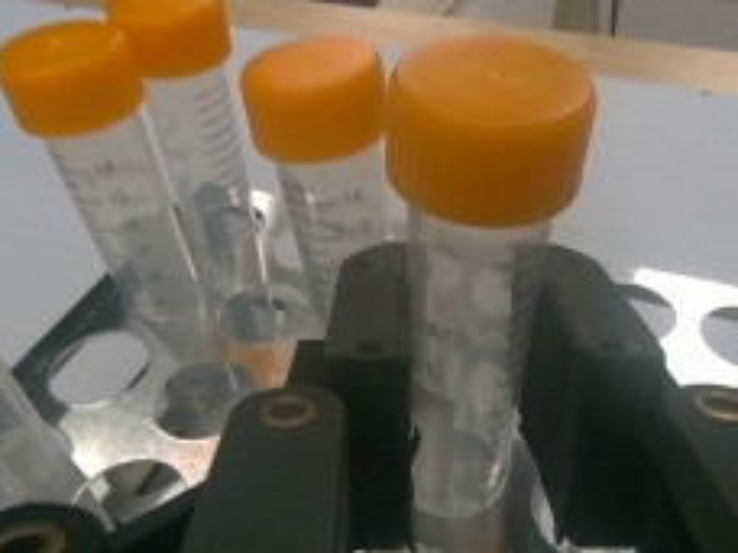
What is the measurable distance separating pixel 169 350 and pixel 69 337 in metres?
0.022

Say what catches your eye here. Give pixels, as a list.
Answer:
- clear tube (474,247)

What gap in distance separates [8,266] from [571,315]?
258mm

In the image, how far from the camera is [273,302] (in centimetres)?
14.7

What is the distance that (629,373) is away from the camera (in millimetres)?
74

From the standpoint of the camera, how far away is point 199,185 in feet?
0.496

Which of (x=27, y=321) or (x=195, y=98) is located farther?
(x=27, y=321)

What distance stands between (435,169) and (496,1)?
2.448m

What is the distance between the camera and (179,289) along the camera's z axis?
14.4cm

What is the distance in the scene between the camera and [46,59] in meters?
0.112

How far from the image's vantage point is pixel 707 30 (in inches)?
63.66

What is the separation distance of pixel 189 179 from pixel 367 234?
5.5cm

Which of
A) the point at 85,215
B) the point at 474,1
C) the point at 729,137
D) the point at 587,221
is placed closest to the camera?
the point at 85,215

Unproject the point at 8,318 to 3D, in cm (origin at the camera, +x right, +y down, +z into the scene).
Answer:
(-12.8, 1.5, 25.9)

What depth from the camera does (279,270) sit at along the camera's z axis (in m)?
0.155

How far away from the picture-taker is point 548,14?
7.278ft

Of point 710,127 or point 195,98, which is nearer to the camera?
point 195,98

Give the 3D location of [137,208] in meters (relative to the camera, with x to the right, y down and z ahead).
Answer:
(-0.041, -0.012, 0.130)
